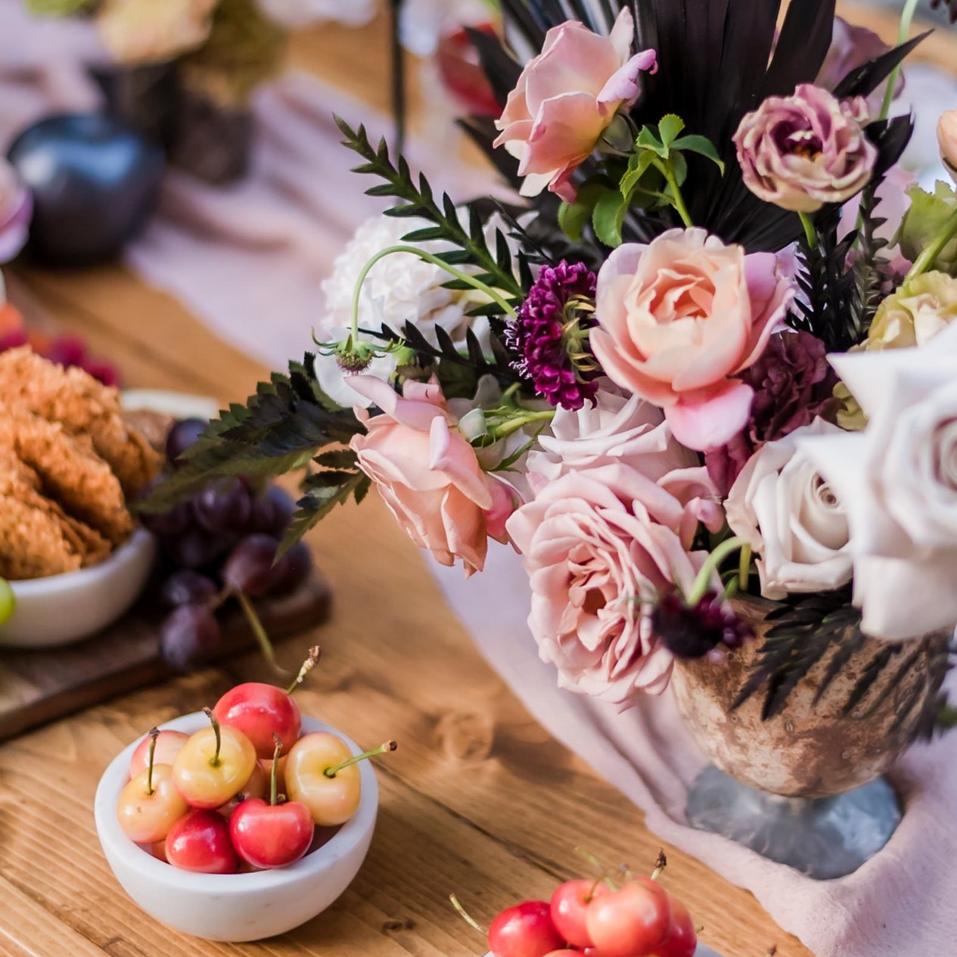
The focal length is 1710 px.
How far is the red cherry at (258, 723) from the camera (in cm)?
77.2
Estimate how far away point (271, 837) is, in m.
0.729
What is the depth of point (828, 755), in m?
0.761
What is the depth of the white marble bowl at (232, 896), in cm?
74.0
